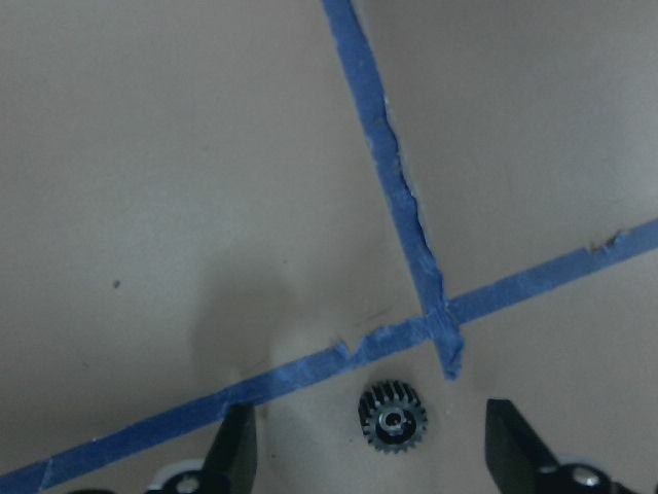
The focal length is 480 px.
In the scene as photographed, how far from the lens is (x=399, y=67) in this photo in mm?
145

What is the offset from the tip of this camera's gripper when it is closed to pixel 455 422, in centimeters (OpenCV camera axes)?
(3.2, 0.4, 0.9)

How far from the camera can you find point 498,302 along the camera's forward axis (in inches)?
6.39

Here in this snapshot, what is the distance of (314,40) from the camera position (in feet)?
0.464

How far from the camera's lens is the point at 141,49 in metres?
0.137

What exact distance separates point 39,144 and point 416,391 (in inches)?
5.59

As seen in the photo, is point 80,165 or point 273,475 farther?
point 273,475

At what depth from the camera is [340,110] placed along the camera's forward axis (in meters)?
0.146

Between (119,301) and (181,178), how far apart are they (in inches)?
1.70

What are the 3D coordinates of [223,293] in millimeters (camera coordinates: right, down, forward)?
(-34, 14, 152)

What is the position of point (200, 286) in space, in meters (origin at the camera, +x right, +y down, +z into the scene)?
(-0.041, 0.012, 0.151)

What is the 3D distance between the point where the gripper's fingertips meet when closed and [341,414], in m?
0.010

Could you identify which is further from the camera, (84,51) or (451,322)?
(451,322)

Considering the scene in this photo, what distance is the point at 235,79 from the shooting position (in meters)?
0.141

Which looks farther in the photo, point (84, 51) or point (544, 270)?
point (544, 270)

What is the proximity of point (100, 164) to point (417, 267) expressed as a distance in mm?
103

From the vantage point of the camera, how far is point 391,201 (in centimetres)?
15.2

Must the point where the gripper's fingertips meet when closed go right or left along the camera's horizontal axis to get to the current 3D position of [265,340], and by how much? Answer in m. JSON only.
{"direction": "left", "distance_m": 0.034}

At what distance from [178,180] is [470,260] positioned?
0.097 metres

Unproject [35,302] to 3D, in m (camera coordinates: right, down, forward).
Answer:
(-0.091, 0.016, 0.146)

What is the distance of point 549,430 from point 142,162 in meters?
0.167

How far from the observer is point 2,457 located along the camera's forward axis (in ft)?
0.504

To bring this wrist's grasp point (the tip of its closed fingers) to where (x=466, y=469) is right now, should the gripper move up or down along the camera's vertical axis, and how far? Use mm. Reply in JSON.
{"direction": "down", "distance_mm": 23}

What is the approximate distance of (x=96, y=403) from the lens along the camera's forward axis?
154 mm

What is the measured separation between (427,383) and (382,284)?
3.9 centimetres
